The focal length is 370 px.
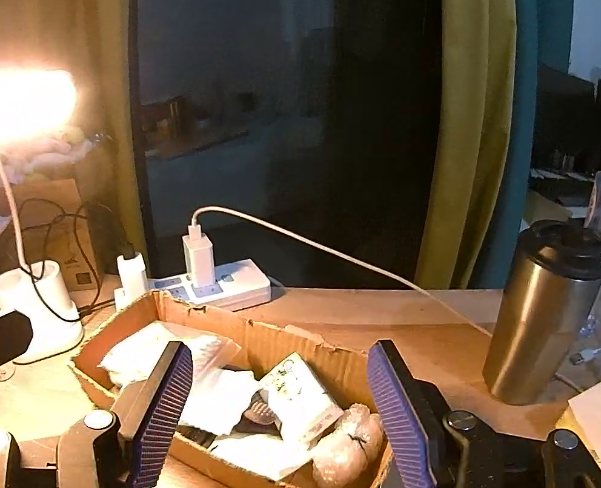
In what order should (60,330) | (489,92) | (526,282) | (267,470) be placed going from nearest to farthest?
(267,470) → (526,282) → (60,330) → (489,92)

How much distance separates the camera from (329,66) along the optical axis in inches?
30.50

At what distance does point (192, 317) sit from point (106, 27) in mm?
402

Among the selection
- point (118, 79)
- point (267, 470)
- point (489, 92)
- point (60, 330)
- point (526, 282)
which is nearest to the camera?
point (267, 470)

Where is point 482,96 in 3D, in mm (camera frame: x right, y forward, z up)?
(409, 717, 328)

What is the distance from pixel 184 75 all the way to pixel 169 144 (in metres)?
0.148

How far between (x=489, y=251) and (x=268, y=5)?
0.831 metres

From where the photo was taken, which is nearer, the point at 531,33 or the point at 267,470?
the point at 267,470

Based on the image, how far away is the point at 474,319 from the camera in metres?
0.427

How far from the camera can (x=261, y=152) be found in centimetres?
80.3

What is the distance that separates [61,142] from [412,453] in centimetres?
51.7

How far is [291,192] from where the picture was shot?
2.830 feet

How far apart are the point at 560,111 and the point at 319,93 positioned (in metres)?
1.003

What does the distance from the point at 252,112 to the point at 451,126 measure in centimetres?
44.0

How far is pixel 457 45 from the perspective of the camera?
67.9 centimetres

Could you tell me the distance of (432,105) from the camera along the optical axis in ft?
2.793

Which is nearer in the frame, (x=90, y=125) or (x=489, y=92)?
(x=90, y=125)

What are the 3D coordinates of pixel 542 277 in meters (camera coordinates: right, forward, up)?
(0.190, 0.247, -0.025)

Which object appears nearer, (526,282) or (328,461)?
(328,461)

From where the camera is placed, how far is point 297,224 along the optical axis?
2.951ft

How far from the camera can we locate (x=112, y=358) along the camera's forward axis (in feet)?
0.908

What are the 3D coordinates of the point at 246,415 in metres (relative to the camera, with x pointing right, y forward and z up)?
(-0.038, 0.249, -0.125)

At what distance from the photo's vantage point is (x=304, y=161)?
84.1 centimetres
